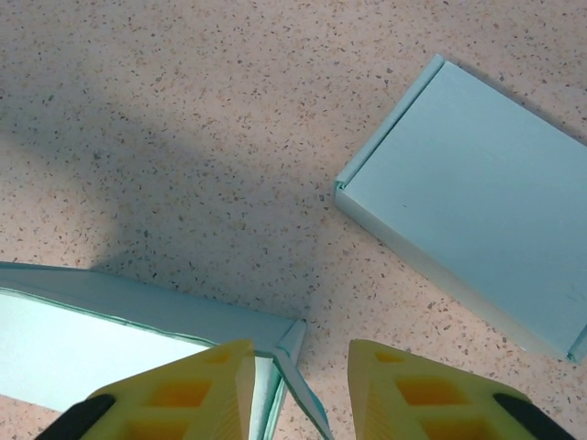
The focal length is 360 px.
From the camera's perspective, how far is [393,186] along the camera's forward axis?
199 mm

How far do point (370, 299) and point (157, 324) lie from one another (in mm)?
136

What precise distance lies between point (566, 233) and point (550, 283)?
0.093ft

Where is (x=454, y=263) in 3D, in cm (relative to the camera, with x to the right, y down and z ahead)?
(8.5, 2.1, 18.9)

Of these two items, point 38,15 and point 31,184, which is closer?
point 31,184

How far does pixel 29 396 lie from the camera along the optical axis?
0.473 feet

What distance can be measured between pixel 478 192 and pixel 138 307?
0.182 metres

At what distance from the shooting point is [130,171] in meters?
0.257

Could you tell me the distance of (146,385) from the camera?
0.067 metres

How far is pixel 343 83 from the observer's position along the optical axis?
0.258 meters

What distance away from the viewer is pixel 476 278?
0.614 ft

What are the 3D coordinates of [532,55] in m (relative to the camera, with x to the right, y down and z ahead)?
(0.168, -0.119, 0.251)

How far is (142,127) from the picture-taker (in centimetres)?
26.3

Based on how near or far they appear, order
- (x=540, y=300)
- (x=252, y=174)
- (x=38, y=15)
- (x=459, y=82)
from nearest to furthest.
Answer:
(x=540, y=300) → (x=459, y=82) → (x=252, y=174) → (x=38, y=15)

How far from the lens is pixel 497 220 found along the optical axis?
0.191 meters

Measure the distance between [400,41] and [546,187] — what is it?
0.145 meters

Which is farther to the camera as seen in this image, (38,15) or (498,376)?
(38,15)

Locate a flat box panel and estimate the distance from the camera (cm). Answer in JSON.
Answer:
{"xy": [477, 202], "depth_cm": 19.4}
